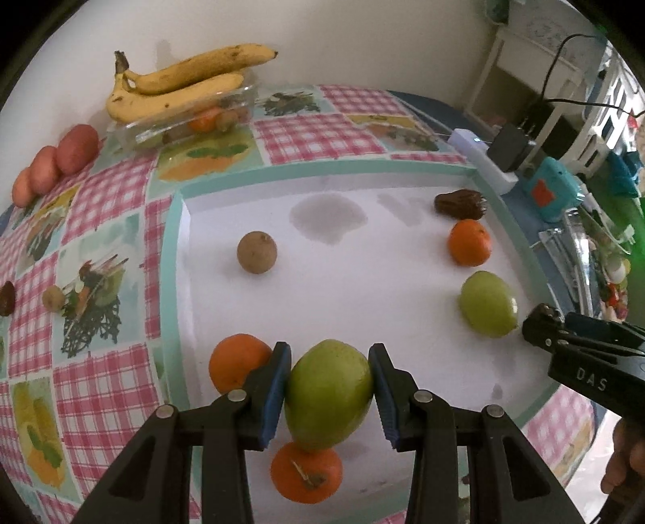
Starting from the centre of the picture, which direction leads away from the dark brown fruit at (462, 204), left or right?
left
Wedging a spacer between the green fruit at (327, 399) and the dark brown fruit at (462, 204), should it be placed just right or left of the dark brown fruit at (462, 204) in the image?
left
If the gripper ignored the item closer to the image's bottom edge, which of the dark brown fruit at (462, 204) or the green fruit at (327, 399) would it pick?
the dark brown fruit
Imagine walking toward the camera from a point far beyond both objects along its line of sight. Which would you reach second, the green fruit at (327, 399) or the dark brown fruit at (462, 204)?
the green fruit
